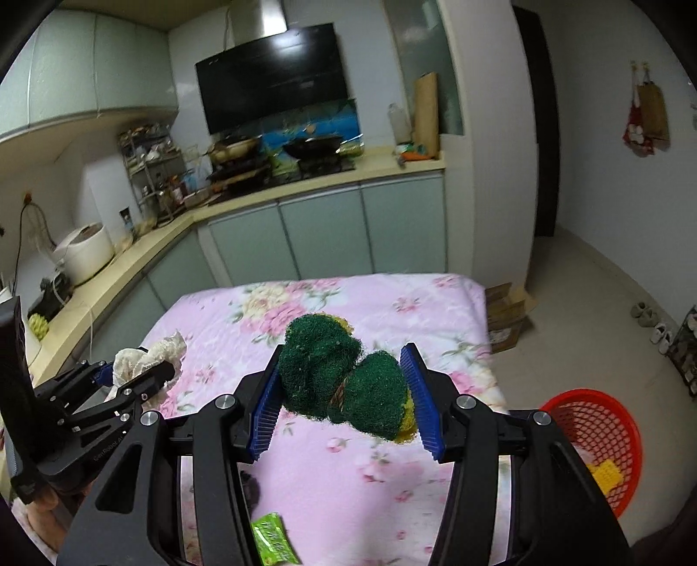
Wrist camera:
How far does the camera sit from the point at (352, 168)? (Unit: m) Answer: Roughly 1.133 meters.
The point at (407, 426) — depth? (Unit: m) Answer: Roughly 0.092 meters.
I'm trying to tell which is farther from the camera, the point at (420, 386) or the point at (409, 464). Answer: The point at (409, 464).
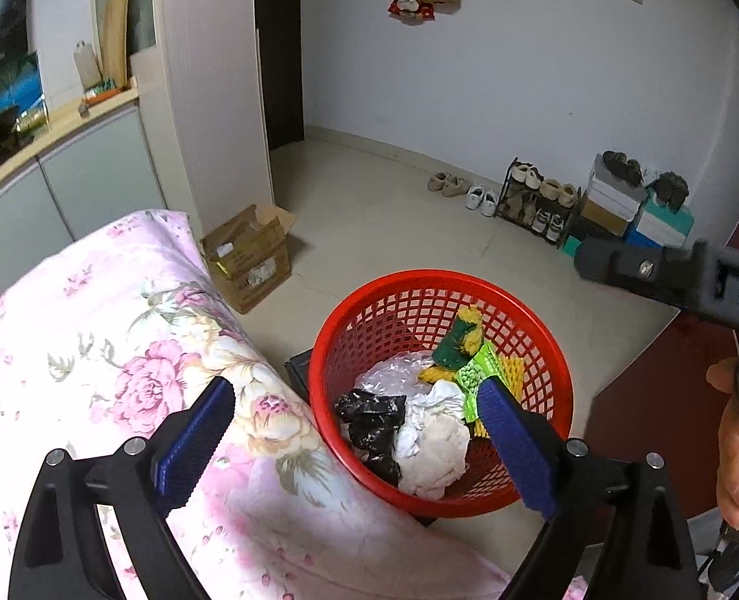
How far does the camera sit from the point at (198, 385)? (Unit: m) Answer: Roughly 0.180 meters.
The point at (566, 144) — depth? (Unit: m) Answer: Roughly 1.290 meters.
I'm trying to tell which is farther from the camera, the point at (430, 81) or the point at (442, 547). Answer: The point at (430, 81).
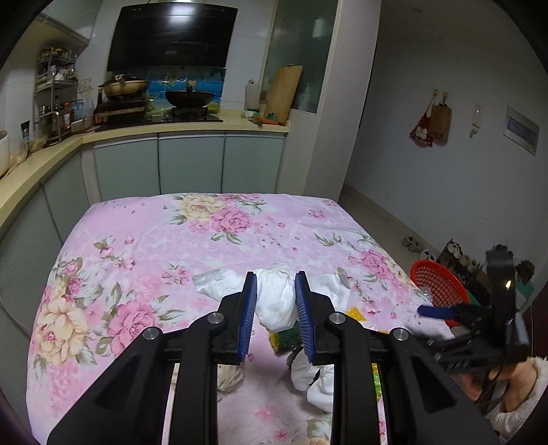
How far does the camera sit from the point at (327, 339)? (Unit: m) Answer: Roughly 0.069 meters.
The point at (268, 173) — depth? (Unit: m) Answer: Roughly 1.321 meters.
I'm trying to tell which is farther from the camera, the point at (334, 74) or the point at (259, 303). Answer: The point at (334, 74).
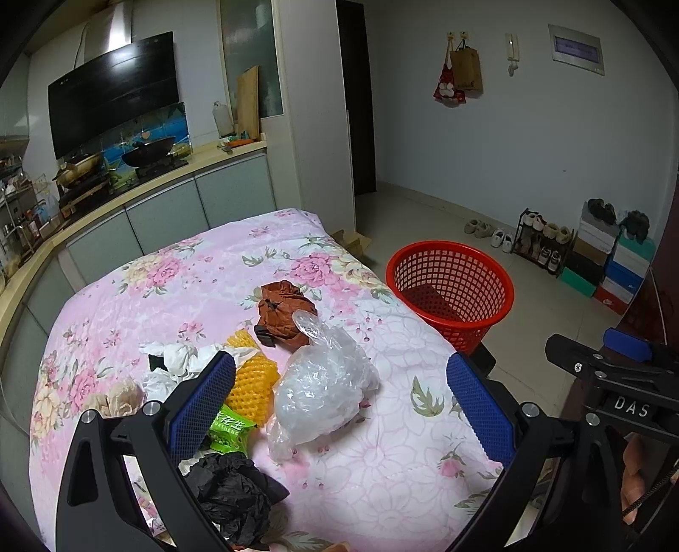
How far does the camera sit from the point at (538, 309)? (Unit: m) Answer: Roughly 1.128 meters.
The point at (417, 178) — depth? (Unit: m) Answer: Roughly 2.183 meters.
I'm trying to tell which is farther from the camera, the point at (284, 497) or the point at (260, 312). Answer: The point at (260, 312).
